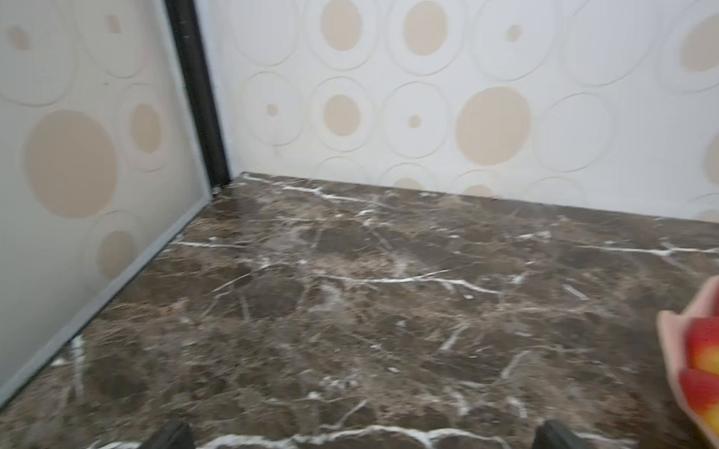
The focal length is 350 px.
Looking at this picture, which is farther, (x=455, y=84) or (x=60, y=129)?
(x=455, y=84)

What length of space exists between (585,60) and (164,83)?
565 mm

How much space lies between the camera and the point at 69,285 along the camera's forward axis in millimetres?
381

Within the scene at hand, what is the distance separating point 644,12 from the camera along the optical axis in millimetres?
422

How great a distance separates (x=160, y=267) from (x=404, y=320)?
0.918 ft

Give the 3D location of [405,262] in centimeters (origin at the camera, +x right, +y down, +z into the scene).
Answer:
(5.4, 4.3, 41.0)

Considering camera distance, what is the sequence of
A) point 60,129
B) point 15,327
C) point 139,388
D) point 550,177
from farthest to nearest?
point 550,177 > point 60,129 > point 15,327 > point 139,388

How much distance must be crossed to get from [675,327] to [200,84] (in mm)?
611

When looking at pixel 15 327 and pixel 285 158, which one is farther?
pixel 285 158

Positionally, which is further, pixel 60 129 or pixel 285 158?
pixel 285 158

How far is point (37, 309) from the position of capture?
35.1cm

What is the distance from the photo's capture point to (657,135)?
478 millimetres

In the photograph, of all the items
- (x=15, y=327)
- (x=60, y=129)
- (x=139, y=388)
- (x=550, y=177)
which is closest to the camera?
(x=139, y=388)

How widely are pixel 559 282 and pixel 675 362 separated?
150mm

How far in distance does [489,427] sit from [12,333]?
43.6 centimetres

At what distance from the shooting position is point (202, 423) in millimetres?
253

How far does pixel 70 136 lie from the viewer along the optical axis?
0.373 m

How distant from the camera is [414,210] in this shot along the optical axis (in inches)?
19.91

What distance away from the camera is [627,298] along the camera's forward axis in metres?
0.367

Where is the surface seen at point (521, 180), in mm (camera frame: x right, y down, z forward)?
(251, -63, 540)

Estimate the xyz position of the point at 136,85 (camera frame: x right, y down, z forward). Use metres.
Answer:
(-0.282, -0.164, 0.452)

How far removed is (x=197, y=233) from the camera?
0.453 m

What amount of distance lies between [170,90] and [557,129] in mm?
554
